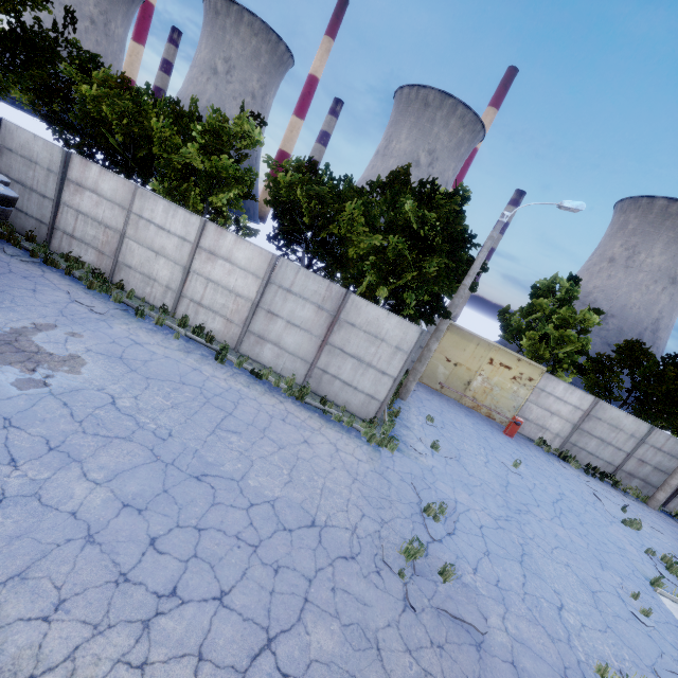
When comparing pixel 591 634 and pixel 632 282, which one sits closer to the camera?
pixel 591 634

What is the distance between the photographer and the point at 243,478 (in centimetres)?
683

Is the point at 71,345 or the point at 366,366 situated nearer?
the point at 71,345

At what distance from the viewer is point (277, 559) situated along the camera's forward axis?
18.2 feet

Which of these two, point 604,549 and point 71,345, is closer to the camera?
point 71,345

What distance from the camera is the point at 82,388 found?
7.10m

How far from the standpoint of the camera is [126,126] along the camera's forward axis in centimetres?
1346

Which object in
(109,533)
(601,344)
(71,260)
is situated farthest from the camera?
(601,344)

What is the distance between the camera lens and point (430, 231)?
500 inches

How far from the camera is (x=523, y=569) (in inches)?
323

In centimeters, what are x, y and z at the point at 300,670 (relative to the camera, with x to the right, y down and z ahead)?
(-49, 420, 430)

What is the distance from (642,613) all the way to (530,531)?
9.43 ft

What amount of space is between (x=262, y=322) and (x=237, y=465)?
19.2 ft

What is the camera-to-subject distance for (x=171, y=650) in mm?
3914

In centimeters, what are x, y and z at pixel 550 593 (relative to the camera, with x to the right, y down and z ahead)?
(488, 589, 783)

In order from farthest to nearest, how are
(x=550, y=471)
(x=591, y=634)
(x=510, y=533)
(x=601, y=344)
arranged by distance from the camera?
(x=601, y=344)
(x=550, y=471)
(x=510, y=533)
(x=591, y=634)

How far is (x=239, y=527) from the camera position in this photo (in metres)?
5.79

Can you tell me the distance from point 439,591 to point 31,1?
28119 mm

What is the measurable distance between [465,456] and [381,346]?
5.68 m

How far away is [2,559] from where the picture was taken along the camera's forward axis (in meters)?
3.98

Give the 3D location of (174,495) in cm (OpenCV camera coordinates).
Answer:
(-281, 266, 578)

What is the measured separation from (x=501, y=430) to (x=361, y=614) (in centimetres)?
1541

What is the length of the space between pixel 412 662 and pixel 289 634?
6.42 feet
